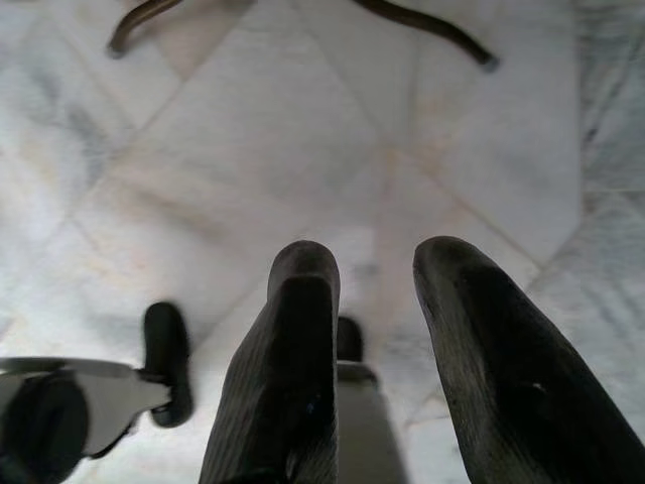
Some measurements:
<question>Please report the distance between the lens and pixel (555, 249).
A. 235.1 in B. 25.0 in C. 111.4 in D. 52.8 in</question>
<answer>B. 25.0 in</answer>
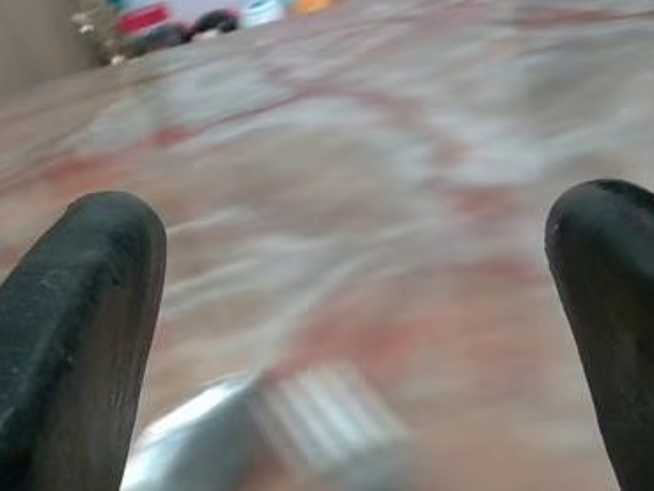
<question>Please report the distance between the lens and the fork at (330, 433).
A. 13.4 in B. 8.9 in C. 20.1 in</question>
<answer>B. 8.9 in</answer>
